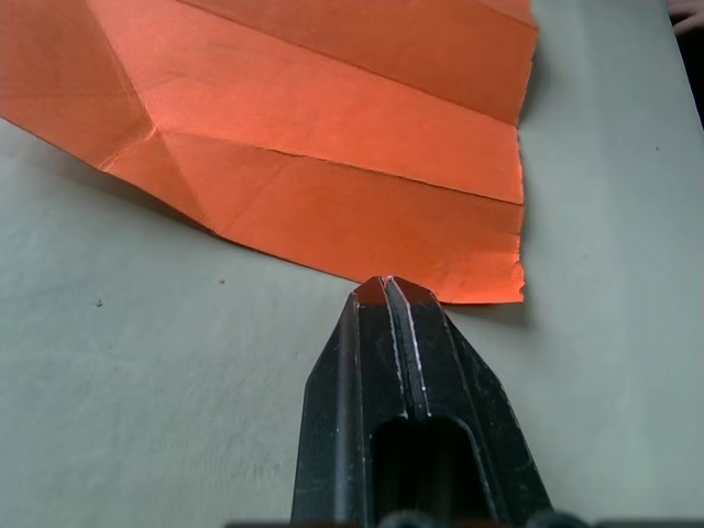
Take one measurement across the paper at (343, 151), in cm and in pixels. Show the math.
Physical span ≈ 12.8 cm
Edges: (67, 151), (518, 151)
Span in pixels = 518 - 67 = 451 px
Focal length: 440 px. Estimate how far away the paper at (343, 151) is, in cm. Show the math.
Depth = focal length * physical span / span in pixels = 440 * 12.8 / 451 = 12.5 cm
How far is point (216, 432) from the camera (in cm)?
8.3
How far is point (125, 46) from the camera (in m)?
0.109
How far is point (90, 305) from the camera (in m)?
0.085
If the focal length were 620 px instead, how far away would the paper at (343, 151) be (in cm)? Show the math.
Depth = focal length * physical span / span in pixels = 620 * 12.8 / 451 = 17.6 cm
